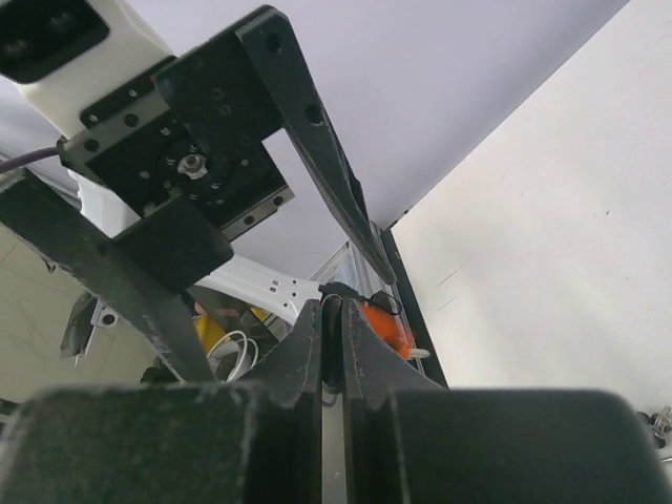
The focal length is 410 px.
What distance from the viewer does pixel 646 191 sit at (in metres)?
0.44

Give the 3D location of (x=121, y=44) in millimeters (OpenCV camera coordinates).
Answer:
(-87, -86, 164)

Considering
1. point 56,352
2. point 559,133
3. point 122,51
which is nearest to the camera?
point 122,51

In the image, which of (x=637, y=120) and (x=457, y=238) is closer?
(x=637, y=120)

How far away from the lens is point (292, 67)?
6.66 inches

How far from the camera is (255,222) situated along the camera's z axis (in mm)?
235

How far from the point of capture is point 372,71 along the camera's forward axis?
0.70 metres

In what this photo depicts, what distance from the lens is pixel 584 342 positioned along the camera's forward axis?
1.360 ft

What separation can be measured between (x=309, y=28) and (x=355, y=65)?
0.10 m

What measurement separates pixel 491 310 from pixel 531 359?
0.09 meters

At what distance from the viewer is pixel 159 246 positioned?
0.659ft

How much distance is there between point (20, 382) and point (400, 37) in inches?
99.18

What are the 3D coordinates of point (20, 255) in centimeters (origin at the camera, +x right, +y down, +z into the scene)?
(-194.2, -1.1, 248.4)

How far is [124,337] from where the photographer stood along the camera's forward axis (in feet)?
8.74

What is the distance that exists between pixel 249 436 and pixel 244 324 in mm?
981

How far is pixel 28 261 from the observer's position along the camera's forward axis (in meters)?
2.50

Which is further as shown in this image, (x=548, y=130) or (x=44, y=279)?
(x=44, y=279)
